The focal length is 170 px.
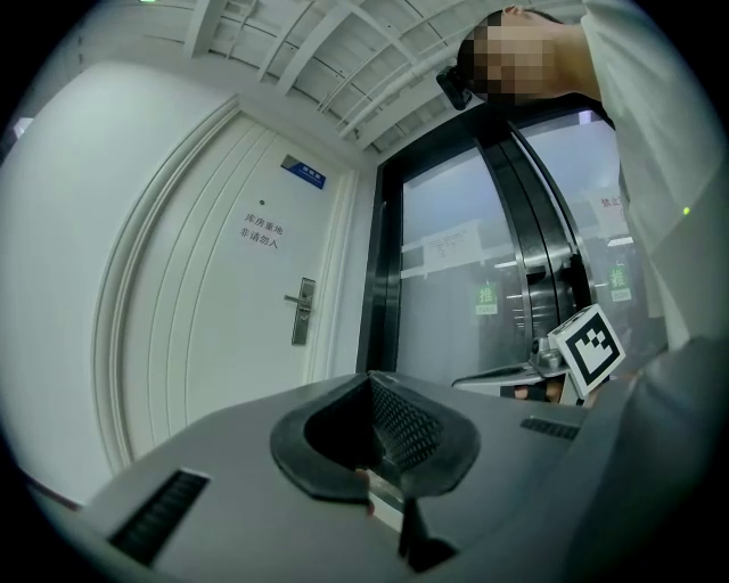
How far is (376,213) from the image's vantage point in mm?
1221

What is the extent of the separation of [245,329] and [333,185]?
3.313 feet

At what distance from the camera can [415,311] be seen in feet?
3.038

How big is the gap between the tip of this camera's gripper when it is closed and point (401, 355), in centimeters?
88.3

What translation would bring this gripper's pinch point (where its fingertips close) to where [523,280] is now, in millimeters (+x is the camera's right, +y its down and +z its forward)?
(573, -88, 396)

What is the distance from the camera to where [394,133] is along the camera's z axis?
1.256 metres

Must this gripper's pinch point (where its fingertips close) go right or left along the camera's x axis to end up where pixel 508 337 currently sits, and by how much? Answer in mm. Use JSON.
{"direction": "right", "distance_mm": 555}

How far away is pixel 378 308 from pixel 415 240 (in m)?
0.484

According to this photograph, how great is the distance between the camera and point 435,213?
0.976 metres

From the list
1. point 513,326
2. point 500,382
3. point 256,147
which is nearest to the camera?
point 500,382

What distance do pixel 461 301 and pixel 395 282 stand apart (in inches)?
16.85

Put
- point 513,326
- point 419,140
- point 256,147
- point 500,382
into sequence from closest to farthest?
point 500,382
point 513,326
point 256,147
point 419,140

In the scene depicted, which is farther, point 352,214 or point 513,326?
point 352,214

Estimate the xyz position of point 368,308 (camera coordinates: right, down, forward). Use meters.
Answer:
(0.014, 0.107, 1.018)

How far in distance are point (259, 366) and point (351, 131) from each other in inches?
72.90

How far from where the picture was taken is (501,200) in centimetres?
61.5

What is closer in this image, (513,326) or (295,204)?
(513,326)

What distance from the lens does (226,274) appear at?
1.975 feet

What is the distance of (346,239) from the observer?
100.2cm

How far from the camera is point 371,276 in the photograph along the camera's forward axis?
1.079 m

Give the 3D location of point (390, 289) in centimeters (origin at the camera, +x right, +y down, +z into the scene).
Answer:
(15.3, -0.2, 109.0)

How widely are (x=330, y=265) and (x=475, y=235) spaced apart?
770mm

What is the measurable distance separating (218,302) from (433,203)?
1281mm

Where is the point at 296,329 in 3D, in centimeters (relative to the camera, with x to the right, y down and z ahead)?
(-33.4, 19.1, 78.4)

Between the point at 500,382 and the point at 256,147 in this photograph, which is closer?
the point at 500,382

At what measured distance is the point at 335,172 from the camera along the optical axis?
3.510 feet

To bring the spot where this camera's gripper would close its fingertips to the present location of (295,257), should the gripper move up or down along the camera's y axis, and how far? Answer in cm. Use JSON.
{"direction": "up", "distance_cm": 21.8}
